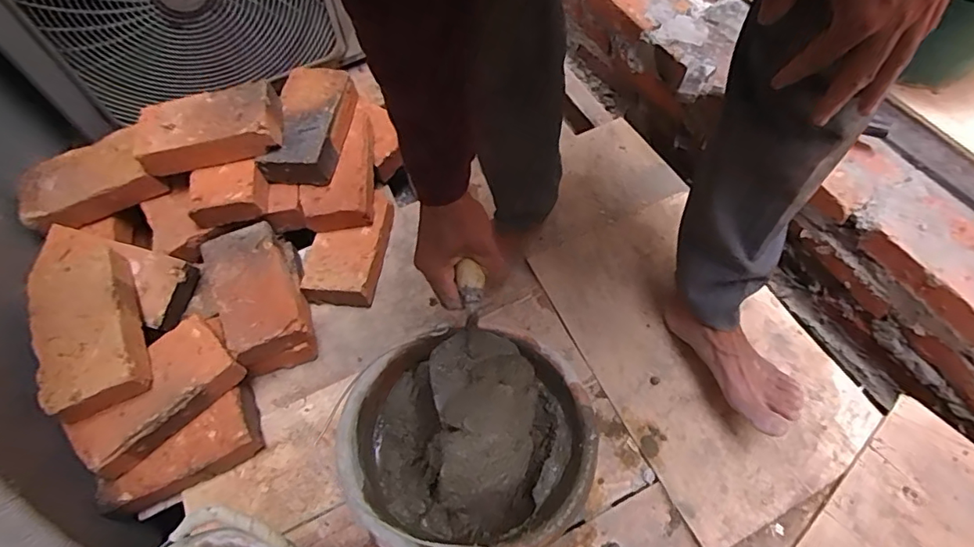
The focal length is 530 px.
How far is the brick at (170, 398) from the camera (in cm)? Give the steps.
Edges: (78, 457), (222, 343)
Real size ≈ 22.6 cm
Size in the image = √((222 - 78)² + (457 - 343)²) = 184 px
Depth = focal length · real size / size in the image = 530 · 22.6 / 184 = 65.1 cm
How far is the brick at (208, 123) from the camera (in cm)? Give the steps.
Edges: (134, 146), (282, 113)
Real size ≈ 21.3 cm
Size in the image = √((282 - 134)² + (146 - 113)²) = 152 px
Depth = focal length · real size / size in the image = 530 · 21.3 / 152 = 74.3 cm
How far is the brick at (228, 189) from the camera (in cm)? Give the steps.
Edges: (188, 193), (268, 193)
Real size ≈ 11.3 cm
Size in the image = 268 - 188 = 80 px
Depth = focal length · real size / size in the image = 530 · 11.3 / 80 = 74.9 cm
